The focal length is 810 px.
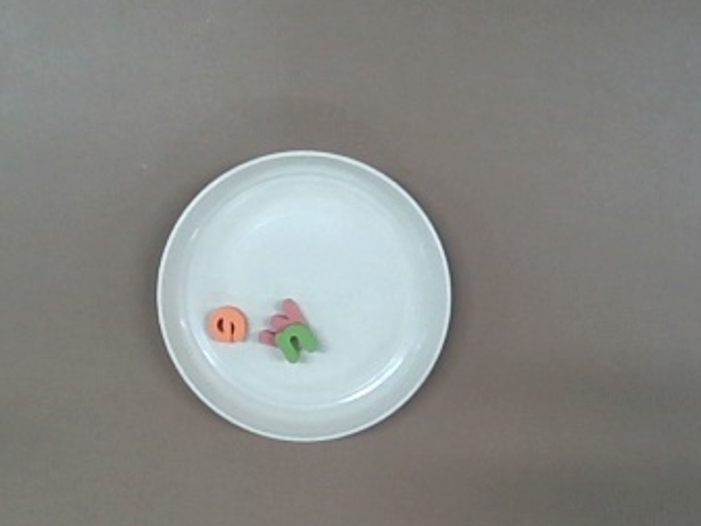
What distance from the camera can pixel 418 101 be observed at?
1.823 ft

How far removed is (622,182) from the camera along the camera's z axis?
0.563m

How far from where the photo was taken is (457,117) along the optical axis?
1.828 feet

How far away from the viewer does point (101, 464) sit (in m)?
0.584

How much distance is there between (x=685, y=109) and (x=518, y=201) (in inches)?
5.01

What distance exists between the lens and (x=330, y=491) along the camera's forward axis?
0.587m

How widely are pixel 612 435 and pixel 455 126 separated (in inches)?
9.83

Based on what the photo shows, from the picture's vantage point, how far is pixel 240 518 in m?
0.589

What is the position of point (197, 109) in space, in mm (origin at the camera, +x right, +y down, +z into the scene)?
(-104, -103, 555)

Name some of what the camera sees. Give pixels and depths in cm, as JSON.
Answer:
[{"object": "beige plate", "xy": [355, 228], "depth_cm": 55.8}]

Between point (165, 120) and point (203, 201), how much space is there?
6.5 centimetres

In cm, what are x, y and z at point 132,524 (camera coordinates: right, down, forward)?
(-16.4, 19.7, 58.9)

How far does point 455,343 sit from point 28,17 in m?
0.365

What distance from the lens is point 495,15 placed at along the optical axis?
21.65 inches

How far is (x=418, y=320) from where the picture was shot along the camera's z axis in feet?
1.838
